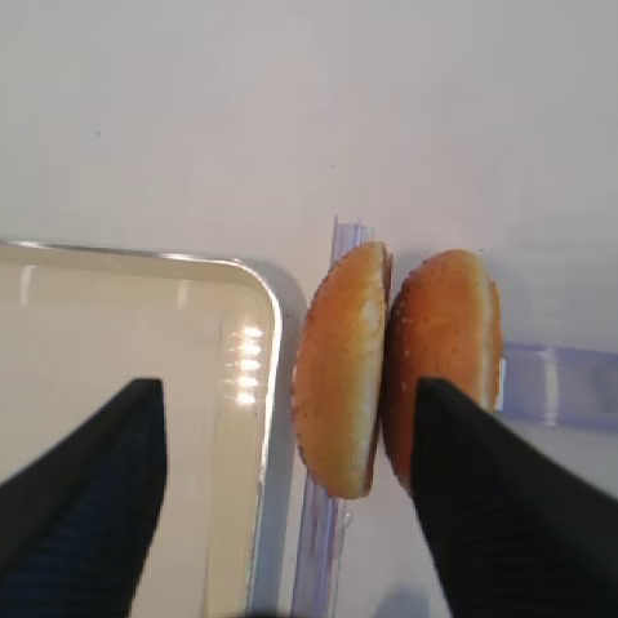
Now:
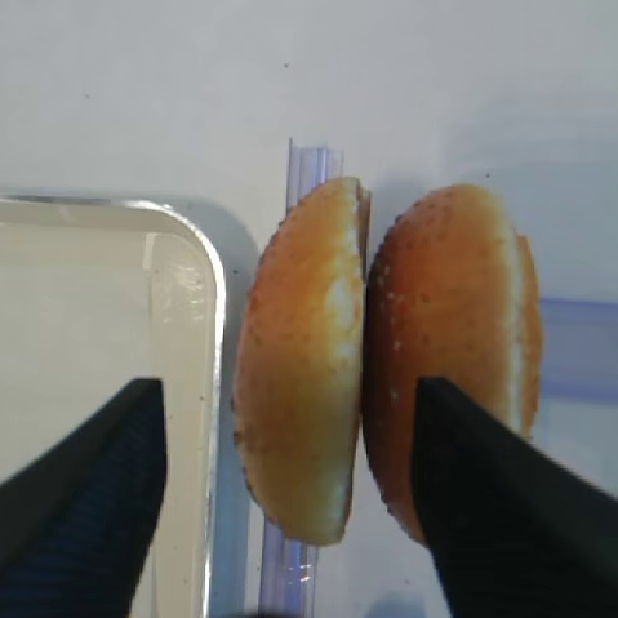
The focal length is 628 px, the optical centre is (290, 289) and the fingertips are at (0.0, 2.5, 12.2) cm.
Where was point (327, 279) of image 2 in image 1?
[361, 300]
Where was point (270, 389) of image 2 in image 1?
[322, 370]
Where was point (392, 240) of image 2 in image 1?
[406, 286]
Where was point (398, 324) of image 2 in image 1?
[408, 339]
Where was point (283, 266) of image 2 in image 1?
[332, 294]
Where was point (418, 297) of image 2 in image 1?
[422, 319]
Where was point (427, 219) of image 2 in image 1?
[430, 270]
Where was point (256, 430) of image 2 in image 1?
[310, 400]
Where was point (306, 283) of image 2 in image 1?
[348, 303]
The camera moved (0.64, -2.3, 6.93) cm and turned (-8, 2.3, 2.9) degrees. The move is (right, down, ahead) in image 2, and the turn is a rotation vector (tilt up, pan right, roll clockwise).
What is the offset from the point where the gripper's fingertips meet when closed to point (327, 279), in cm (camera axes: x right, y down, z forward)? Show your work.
In image 1: (361, 300)
Lens distortion: small
Without the rotation = (361, 300) rotated by (8, -2.3, -2.9) degrees = (334, 209)
Disparity in y = 209 - 279 = -70 px
Pixels from centre = 209 - 289 = -80 px
Depth = (focal length * move down - pixels from centre * move ahead) / disparity = (628 * (-2.3) - (-80) * 6.93) / (-70) = (-1444.4 - (-554.4)) / (-70) = -890 / (-70) = 12.7 cm
Right of the camera = (x - centre x) * depth / focal length = (327 - 290) * 12.7 / 628 = 0.7 cm
Down from the camera = (y - centre y) * depth / focal length = (279 - 289) * 12.7 / 628 = -0.2 cm
From the fingertips = (right, down, depth) - fingertips = (0.7, -0.2, 12.7) - (0.0, 2.5, 12.2) = (0.7, -2.7, 0.5) cm
If I closed now, would that point be between the fingertips? no
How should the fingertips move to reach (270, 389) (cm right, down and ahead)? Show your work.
In image 1: (322, 370)
Lens distortion: small
Without the rotation = (322, 370) rotated by (8, -2.3, -2.9) degrees = (298, 281)
Disparity in y = 281 - 389 = -108 px
Pixels from centre = 281 - 289 = -8 px
Depth = (focal length * move down - pixels from centre * move ahead) / disparity = (628 * (-2.3) - (-8) * 6.93) / (-108) = (-1444.4 - (-55.44)) / (-108) = -1388.96 / (-108) = 12.9 cm
Right of the camera = (x - centre x) * depth / focal length = (270 - 290) * 12.9 / 628 = -0.4 cm
Down from the camera = (y - centre y) * depth / focal length = (389 - 289) * 12.9 / 628 = 2.1 cm
From the fingertips = (right, down, depth) - fingertips = (-0.4, 2.1, 12.9) - (0.0, 2.5, 12.2) = (-0.4, -0.4, 0.7) cm
If I closed now, would that point be between the fingertips? maybe
